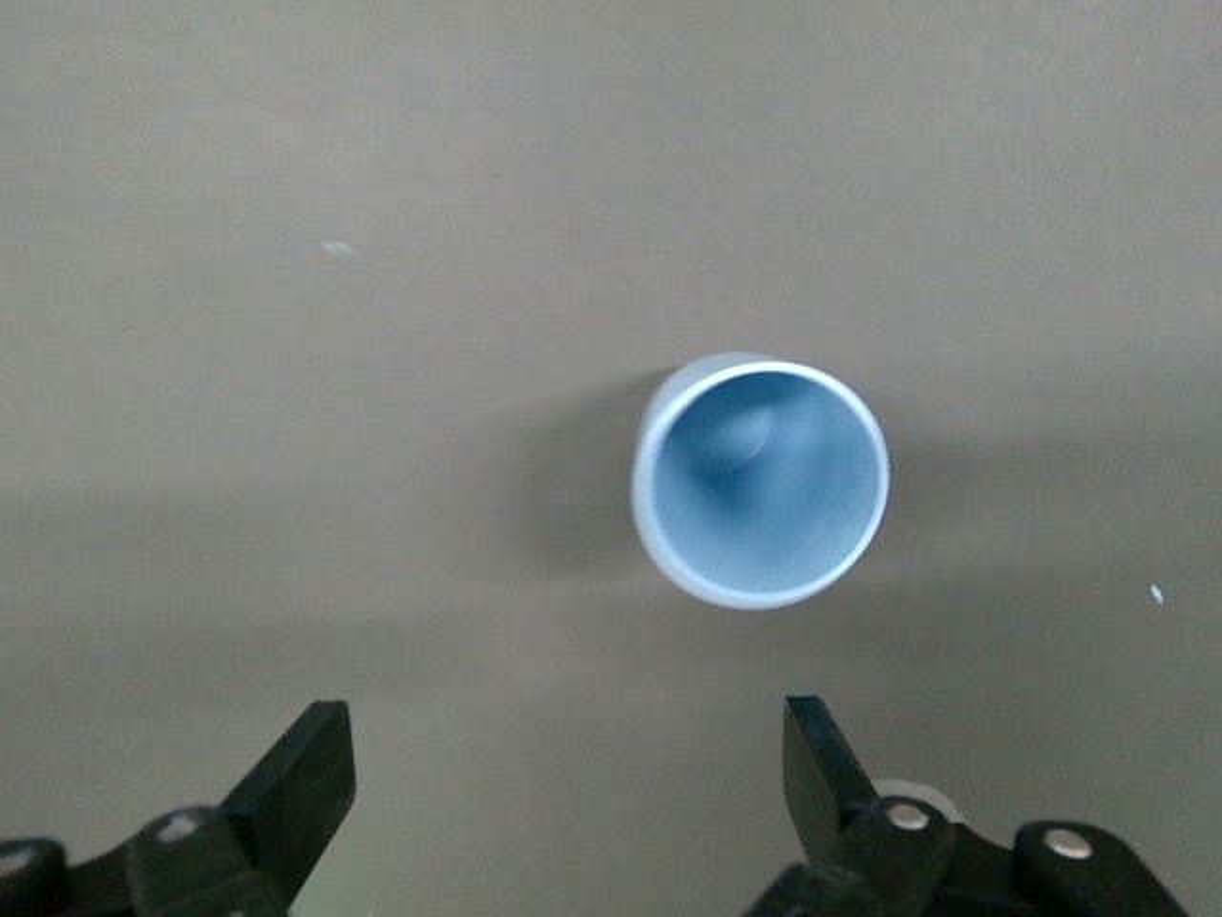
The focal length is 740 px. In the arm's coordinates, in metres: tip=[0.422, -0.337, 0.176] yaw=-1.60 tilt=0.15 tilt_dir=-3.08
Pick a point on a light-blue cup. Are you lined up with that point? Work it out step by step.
Light-blue cup: at (760, 472)
Where the gripper would land: (588, 509)
Error right in the image ≈ 0.074 m
Error up in the image ≈ 0.020 m
Image right, in the arm's axes = (cos(yaw), sin(yaw)) = (cos(-1.60), sin(-1.60)) = (-0.029, -1.000)
Image up, in the arm's axes = (-sin(yaw), cos(yaw)) = (1.000, -0.029)
Move = error right * image right + error up * image up = 0.074 * (-0.029, -1.000) + 0.020 * (1.000, -0.029) = (0.018, -0.075) m
New position = tip + move = (0.422, -0.337) + (0.018, -0.075) = (0.440, -0.412) m
Distance to move = sqrt(0.018^2 + (-0.075)^2) = 0.077 m
Lined up (within 0.02 m)? 0.077 >= 0.02, so no
